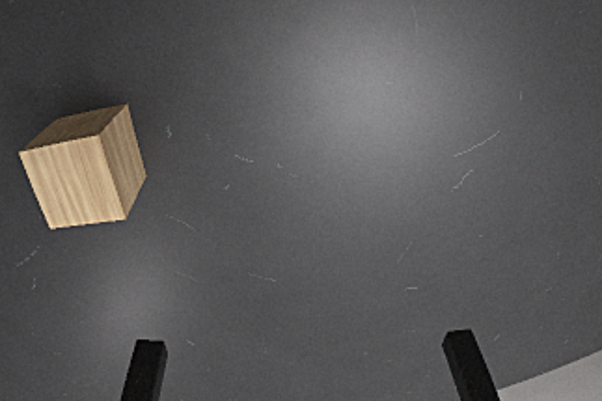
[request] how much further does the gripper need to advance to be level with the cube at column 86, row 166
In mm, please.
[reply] 84 millimeters
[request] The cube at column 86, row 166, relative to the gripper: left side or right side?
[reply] left
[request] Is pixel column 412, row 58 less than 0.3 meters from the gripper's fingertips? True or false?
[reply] true
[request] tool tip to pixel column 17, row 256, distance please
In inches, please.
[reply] 9.8 inches
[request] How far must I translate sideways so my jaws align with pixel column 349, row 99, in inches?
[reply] right by 1.2 inches
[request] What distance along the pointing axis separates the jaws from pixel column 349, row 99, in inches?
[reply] 5.2 inches
